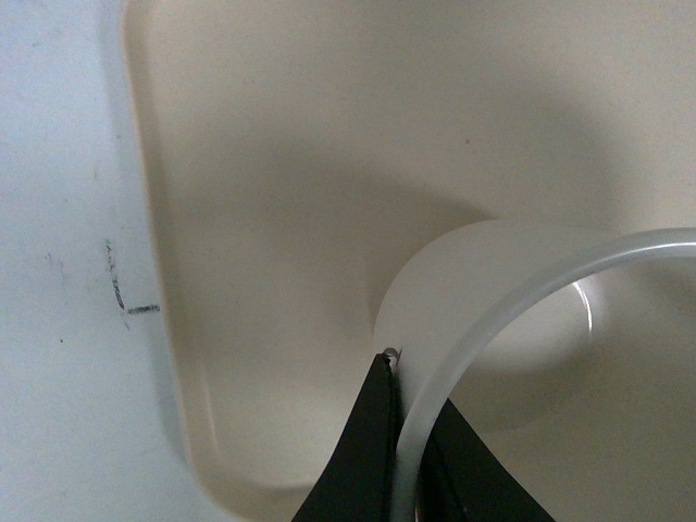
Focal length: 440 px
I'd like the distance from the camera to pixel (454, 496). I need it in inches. around 2.4 in
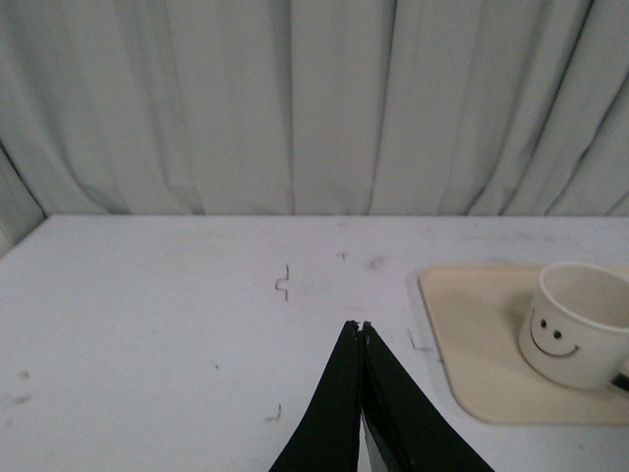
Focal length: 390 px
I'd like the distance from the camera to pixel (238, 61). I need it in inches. around 18.2 in
